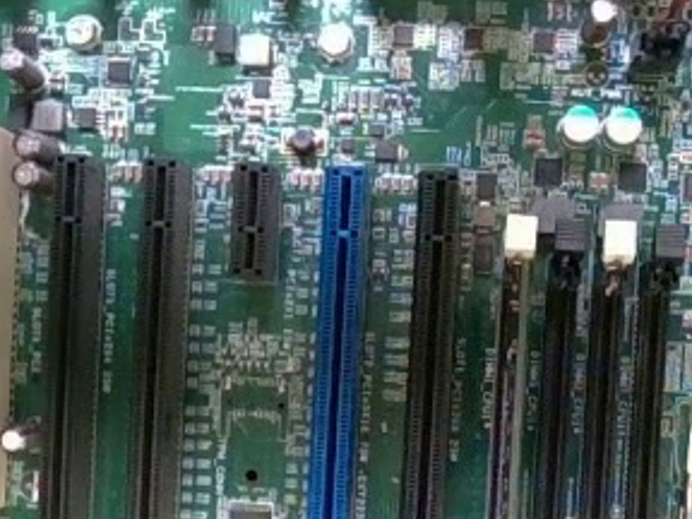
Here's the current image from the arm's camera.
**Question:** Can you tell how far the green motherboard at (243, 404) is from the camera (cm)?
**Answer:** 21.8

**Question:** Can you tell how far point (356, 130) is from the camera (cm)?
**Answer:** 22.2

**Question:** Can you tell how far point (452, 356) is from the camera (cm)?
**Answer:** 21.0

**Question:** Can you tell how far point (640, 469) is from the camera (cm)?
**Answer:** 20.1

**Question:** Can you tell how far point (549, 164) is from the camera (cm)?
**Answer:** 21.5

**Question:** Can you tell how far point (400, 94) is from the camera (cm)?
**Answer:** 22.1

